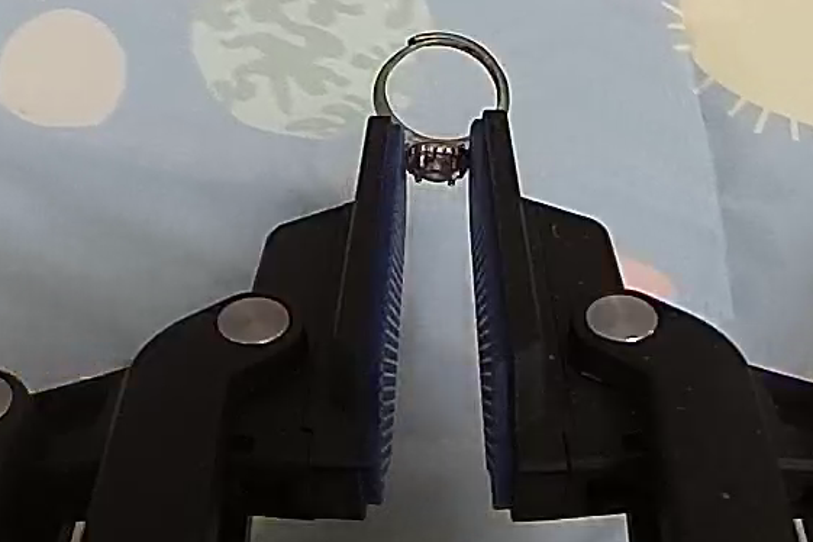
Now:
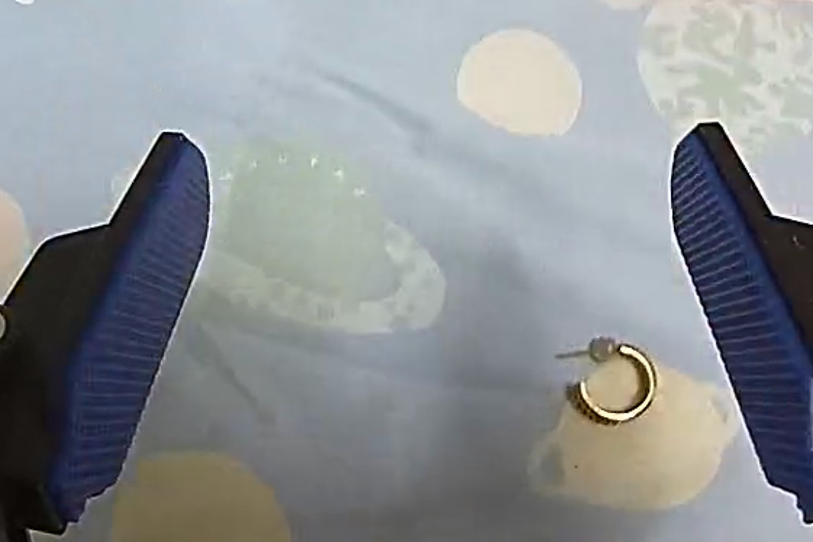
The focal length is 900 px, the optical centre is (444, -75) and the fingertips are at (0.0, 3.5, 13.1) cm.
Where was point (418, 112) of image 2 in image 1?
out of view
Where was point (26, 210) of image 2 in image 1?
out of view
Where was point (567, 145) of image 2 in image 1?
[103, 137]
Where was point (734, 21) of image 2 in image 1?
out of view
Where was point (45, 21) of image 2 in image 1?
out of view
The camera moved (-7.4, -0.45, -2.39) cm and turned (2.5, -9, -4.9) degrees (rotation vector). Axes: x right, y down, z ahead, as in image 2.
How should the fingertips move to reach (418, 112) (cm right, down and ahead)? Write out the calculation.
Same point in image 1: out of view, so can't triangulate
Depth by eye ≈ 20.4 cm
Right of the camera = (x − centre x) × depth ÷ focal length = (418 − 444) × 20.4 ÷ 900 = -0.6 cm
Down from the camera = (y − centre y) × depth ÷ focal length = (112 − (-75)) × 20.4 ÷ 900 = 4.2 cm
From the fingertips = (right, down, depth) − fingertips = (-0.6, 4.2, 20.4) − (0.0, 3.5, 13.1) = (-0.6, 0.7, 7.3) cm
Would the fingertips close on that exact spot? no
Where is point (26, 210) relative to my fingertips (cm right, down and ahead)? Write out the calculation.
Same point in image 1: out of view, so can't triangulate
Depth by eye ≈ 17.6 cm
Right of the camera ≈ -9.2 cm
Down from the camera ≈ 6.3 cm
From the fingertips = (right, down, depth) − fingertips = (-9.2, 6.3, 17.6) − (0.0, 3.5, 13.1) = (-9.2, 2.8, 4.5) cm
Would the fingertips close on that exact spot? no
